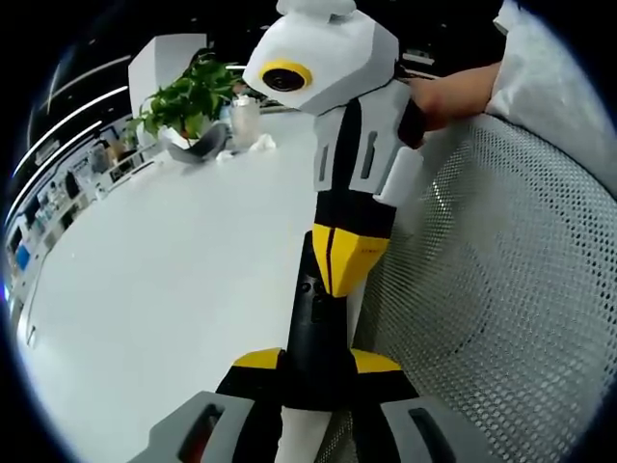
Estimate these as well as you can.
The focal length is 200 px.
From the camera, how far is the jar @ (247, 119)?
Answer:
41.9 centimeters.
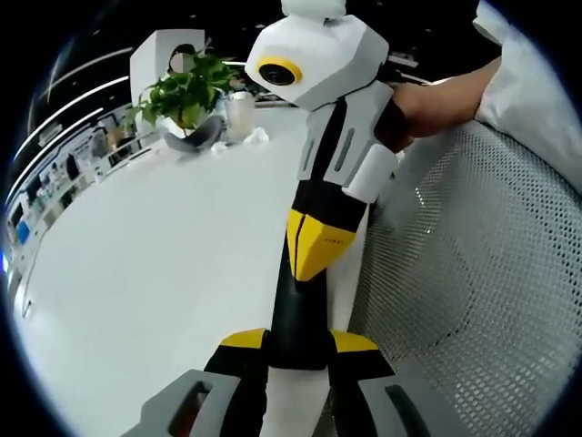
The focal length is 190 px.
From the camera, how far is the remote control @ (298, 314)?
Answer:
11.2 centimeters.
